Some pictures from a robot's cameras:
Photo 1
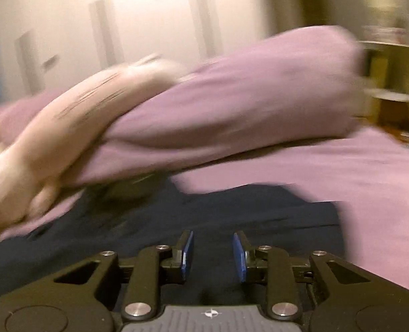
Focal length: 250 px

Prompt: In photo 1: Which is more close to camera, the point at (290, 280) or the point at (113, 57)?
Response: the point at (290, 280)

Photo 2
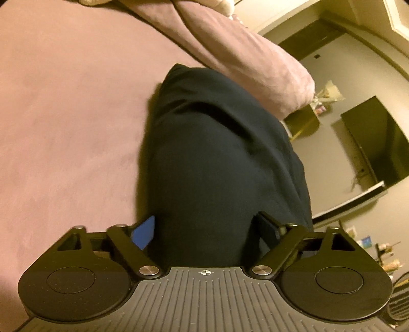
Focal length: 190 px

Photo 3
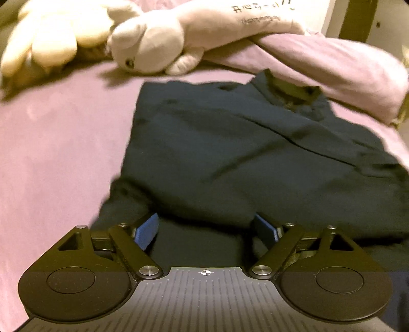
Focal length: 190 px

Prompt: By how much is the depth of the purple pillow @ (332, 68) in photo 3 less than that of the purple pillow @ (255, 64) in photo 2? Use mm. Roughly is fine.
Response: 118mm

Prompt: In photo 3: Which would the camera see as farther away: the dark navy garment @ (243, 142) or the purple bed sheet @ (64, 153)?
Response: the purple bed sheet

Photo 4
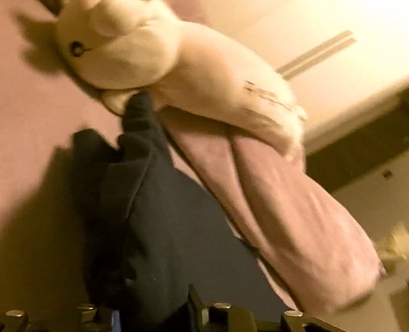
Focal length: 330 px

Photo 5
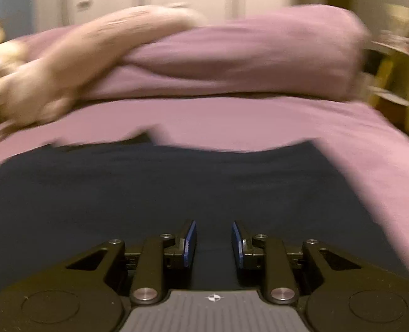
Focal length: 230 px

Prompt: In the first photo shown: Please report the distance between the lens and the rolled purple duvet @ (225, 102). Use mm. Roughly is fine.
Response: 459mm

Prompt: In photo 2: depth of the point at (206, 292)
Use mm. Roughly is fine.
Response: 51mm

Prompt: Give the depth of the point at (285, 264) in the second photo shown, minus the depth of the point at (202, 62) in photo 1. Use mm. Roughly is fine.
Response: -1800mm

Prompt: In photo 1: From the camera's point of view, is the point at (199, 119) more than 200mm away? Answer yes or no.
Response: yes

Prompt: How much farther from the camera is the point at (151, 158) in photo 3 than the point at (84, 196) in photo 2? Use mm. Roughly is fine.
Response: 38mm

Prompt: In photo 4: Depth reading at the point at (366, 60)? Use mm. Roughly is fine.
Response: 1932mm

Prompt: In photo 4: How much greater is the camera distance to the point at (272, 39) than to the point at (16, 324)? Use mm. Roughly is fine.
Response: 1869mm

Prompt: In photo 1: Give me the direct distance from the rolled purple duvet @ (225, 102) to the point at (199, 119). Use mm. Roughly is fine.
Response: 61mm

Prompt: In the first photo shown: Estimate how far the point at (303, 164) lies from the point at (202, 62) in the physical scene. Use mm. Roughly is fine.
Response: 1686mm

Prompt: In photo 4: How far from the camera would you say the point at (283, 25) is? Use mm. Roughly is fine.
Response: 1898mm

